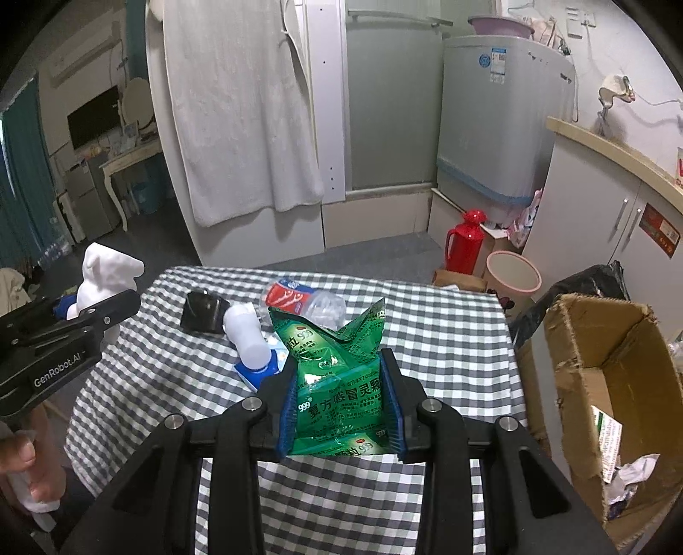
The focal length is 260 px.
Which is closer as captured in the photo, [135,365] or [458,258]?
[135,365]

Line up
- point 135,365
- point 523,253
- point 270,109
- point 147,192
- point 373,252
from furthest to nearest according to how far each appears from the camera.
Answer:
point 147,192
point 373,252
point 523,253
point 270,109
point 135,365

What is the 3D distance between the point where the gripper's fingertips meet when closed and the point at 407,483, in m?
0.161

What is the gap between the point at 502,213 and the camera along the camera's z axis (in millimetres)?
873

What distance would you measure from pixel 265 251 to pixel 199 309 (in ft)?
3.112

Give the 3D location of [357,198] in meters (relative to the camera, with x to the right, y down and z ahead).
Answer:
(0.075, -0.421, 1.206)

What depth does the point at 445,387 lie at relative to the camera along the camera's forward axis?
9.89 inches

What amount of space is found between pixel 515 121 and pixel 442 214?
25.60 inches

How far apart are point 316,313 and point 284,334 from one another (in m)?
0.165

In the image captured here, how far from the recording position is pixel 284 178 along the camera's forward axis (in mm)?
968

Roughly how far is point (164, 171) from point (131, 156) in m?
0.525

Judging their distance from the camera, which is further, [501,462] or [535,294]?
[535,294]

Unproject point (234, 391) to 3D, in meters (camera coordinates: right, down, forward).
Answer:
(-0.118, 0.116, 0.260)

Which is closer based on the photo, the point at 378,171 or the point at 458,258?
the point at 458,258

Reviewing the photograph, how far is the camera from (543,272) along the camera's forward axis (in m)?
0.786

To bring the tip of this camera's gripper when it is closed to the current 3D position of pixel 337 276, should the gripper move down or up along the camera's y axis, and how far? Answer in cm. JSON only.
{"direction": "up", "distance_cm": 5.2}

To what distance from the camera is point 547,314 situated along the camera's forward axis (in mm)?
218

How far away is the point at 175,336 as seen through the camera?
12.50 inches

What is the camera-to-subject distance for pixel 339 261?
1.268 metres

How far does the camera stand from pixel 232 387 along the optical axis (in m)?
0.264

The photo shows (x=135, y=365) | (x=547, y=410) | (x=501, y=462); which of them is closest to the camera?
(x=501, y=462)

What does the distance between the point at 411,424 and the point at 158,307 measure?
0.423 metres

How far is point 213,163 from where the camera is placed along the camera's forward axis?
0.835m

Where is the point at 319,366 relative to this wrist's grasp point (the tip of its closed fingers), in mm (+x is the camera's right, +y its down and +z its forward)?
(-10, -5, -26)

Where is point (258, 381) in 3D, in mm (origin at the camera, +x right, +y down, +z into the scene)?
(-85, 97, 249)

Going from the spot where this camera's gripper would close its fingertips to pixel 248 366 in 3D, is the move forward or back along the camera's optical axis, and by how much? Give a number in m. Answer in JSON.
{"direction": "forward", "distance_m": 0.121}

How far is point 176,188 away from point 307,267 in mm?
709
